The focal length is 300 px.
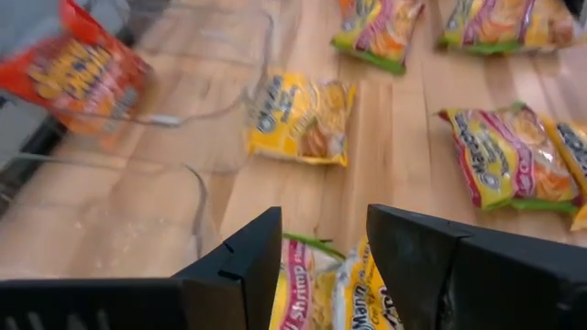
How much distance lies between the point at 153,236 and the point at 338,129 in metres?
0.22

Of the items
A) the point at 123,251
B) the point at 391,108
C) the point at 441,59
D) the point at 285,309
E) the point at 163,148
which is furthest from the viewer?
the point at 441,59

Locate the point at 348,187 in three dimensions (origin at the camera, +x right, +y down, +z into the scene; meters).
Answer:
(0.058, 0.022, 0.332)

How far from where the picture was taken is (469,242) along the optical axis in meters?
0.06

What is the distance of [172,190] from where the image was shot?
32.7 cm

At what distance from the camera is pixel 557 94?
0.42 m

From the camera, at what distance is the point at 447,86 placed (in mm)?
425

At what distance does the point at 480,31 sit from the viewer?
1.492ft

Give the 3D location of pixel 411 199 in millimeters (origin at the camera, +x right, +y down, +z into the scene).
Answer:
(126, 35, 324)

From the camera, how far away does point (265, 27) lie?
19.81 inches

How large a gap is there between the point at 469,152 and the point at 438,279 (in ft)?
0.98

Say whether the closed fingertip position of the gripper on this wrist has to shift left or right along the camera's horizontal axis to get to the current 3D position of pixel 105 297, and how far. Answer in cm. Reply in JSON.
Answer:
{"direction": "left", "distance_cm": 3.3}

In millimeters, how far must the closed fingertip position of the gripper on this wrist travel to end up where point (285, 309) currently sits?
152

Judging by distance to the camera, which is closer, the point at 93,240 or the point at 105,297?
the point at 105,297

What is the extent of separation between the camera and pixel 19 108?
1.095ft

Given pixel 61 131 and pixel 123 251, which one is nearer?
pixel 123 251

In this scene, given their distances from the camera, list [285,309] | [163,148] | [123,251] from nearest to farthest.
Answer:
[285,309] < [123,251] < [163,148]

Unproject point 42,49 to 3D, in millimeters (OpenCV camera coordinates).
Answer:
(-259, -121, 300)

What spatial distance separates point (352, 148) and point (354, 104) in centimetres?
7.5

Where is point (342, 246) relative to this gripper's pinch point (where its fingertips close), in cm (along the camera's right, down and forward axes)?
(3.6, 5.9, 18.5)

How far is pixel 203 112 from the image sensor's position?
1.286ft

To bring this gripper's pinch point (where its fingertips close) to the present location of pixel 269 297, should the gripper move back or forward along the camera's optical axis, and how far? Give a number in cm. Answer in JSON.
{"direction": "back", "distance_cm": 2.9}

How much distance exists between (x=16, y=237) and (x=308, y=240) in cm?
29.1

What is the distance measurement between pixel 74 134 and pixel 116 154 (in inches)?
2.76

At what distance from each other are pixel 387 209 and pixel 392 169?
0.868 feet

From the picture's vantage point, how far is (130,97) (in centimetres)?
36.9

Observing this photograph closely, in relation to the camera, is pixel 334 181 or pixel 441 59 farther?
pixel 441 59
